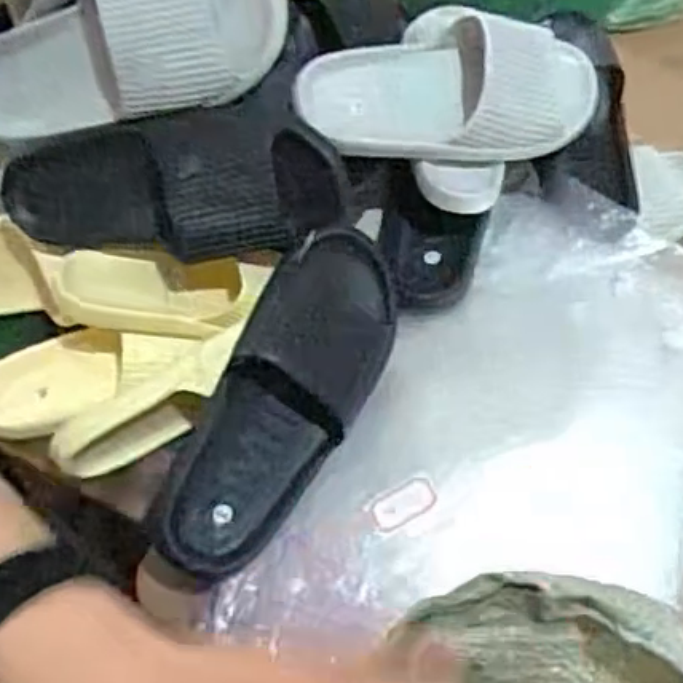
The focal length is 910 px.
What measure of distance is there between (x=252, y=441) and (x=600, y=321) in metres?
0.311

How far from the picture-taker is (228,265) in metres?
0.774

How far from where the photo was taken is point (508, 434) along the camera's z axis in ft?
2.378

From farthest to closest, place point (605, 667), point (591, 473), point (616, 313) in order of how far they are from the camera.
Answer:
point (616, 313) > point (591, 473) > point (605, 667)

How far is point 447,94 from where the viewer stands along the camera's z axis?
762 mm

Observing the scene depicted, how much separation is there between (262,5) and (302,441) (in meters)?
0.335

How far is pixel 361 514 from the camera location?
702 mm

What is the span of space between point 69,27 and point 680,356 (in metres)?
0.566

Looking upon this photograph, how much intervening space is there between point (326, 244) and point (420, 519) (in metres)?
0.230

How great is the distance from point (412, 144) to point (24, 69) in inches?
12.72

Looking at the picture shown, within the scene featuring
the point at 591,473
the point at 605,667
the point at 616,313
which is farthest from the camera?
the point at 616,313

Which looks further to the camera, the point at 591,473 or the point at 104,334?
the point at 104,334

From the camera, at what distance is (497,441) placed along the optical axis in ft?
2.369

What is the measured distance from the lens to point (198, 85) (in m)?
0.754

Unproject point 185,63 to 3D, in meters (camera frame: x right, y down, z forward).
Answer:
(-0.122, -0.221, 0.756)

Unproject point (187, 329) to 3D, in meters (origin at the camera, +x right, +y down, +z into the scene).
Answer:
(-0.128, -0.009, 0.785)

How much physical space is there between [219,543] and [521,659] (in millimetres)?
378

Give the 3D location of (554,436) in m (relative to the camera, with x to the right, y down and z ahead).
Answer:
(0.172, 0.077, 0.716)

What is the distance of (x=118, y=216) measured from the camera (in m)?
0.793

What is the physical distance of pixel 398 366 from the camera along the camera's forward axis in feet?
2.523

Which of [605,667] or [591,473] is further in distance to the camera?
[591,473]

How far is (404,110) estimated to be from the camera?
758mm

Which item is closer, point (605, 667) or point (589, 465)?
point (605, 667)
